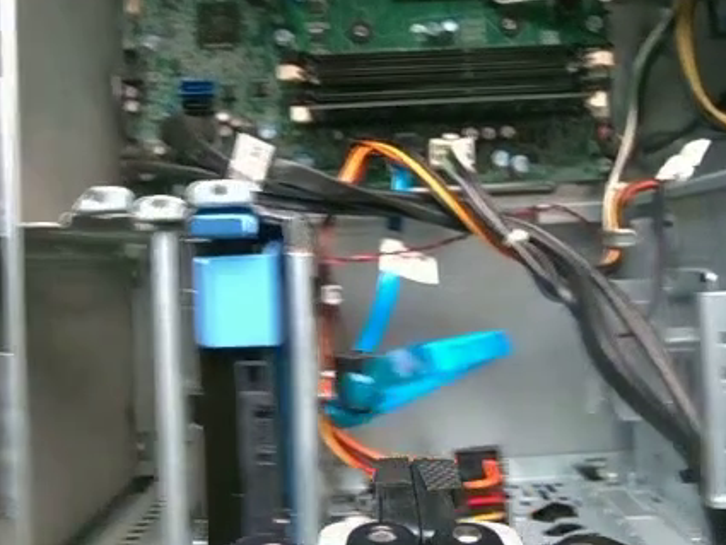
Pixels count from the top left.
[INFO] measured depth of the surface at (590, 111) (inches): 12.9
[INFO] the surface at (619, 349) distance from viewpoint (inches): 9.3
[INFO] the surface at (248, 246) depth from viewpoint (inches): 7.8
[INFO] farther target (the surface at (518, 450), the surface at (35, 82)): surface at (518, 450)
[INFO] the surface at (685, 193) / the surface at (619, 349) distance (inches): 2.7
[INFO] the surface at (685, 193) depth value (inches): 10.1
